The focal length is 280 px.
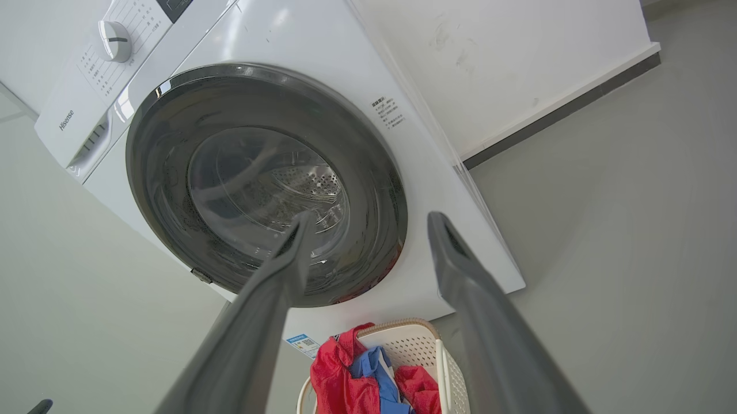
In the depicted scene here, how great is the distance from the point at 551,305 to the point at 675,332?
186 millimetres

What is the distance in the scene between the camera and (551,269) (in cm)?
61.9

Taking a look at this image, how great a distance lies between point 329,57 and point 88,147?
47.5 cm

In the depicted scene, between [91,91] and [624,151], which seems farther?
[624,151]

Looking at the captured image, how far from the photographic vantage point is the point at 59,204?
1024 mm

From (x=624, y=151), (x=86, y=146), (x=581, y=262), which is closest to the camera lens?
(x=86, y=146)

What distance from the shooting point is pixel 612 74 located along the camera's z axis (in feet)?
2.834

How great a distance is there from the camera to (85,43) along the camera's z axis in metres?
0.420

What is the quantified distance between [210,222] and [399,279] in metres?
0.404

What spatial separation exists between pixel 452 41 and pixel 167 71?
0.784m

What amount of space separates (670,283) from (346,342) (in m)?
0.607

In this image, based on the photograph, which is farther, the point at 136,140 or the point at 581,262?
the point at 581,262

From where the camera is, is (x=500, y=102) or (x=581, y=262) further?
(x=500, y=102)

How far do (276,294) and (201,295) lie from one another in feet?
5.105

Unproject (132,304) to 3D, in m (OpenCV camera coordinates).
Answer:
(-0.937, 0.405, 1.112)

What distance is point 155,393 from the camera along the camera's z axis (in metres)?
1.034

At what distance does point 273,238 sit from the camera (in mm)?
624

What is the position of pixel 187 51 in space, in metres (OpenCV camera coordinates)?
(-0.253, -0.217, 0.398)

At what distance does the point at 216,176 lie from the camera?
1.739 ft

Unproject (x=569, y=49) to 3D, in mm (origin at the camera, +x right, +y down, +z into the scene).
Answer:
(625, -473, 847)

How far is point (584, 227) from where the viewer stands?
0.640 m

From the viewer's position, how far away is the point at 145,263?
4.014ft

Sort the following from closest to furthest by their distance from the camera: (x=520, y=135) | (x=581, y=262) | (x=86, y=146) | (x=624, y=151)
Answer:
(x=86, y=146) → (x=581, y=262) → (x=624, y=151) → (x=520, y=135)
